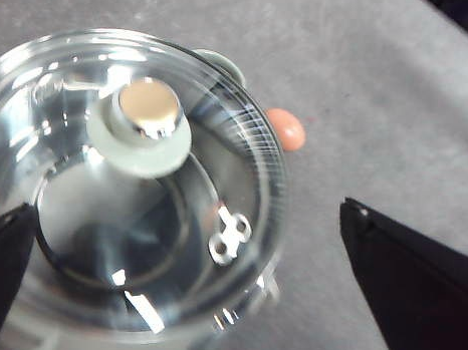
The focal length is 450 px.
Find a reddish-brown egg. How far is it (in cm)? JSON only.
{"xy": [288, 128], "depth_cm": 53.1}
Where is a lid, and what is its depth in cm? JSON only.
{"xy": [146, 158], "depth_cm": 28.9}
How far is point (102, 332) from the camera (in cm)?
26.0
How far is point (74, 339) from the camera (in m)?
0.264
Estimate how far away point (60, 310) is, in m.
0.263
